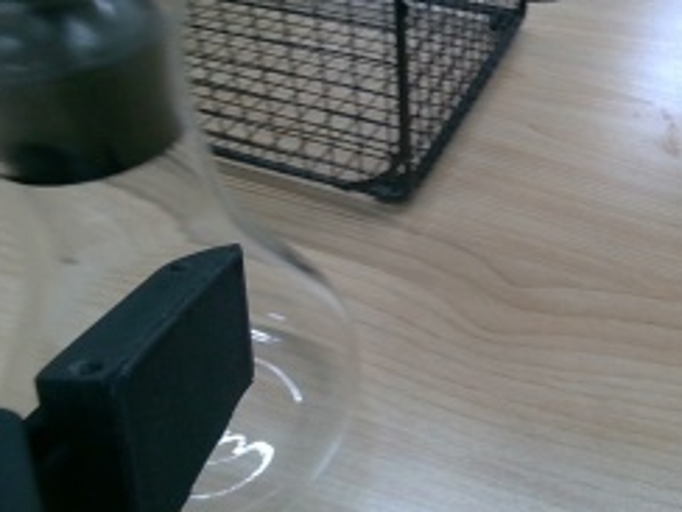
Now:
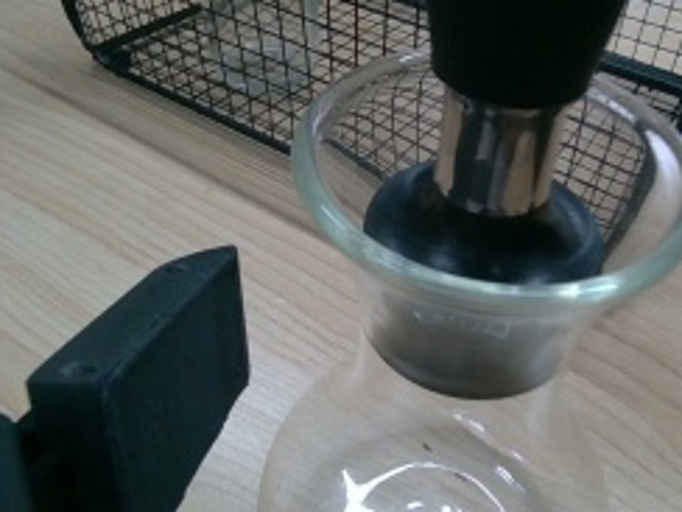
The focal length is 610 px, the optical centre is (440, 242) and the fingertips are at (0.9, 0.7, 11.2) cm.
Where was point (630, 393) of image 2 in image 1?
[422, 274]
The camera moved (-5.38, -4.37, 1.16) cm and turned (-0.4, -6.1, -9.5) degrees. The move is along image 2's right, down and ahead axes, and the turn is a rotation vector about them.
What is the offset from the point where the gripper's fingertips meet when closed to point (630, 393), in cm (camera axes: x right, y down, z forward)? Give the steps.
In image 1: (422, 274)
Lens distortion: small
Without the rotation = (422, 274) rotated by (0.4, 6.1, 9.5) degrees = (482, 272)
Parallax in x = 482 - 630 = -148 px
Pixels from centre = 482 - 440 = 42 px
Depth = (focal length * move right - pixels from centre * move ahead) / parallax = (610 * (-5.38) - 42 * 1.16) / (-148) = (-3281.8 - 48.72) / (-148) = -3330.52 / (-148) = 22.5 cm
Right of the camera = (x - centre x) * depth / focal length = (630 - 440) * 22.5 / 610 = 7.0 cm
Down from the camera = (y - centre y) * depth / focal length = (393 - 242) * 22.5 / 610 = 5.6 cm
From the fingertips = (right, down, depth) - fingertips = (7.0, 5.6, 22.5) - (0.9, 0.7, 11.2) = (6.1, 4.9, 11.3) cm
Would closing now pinch that exact spot? no
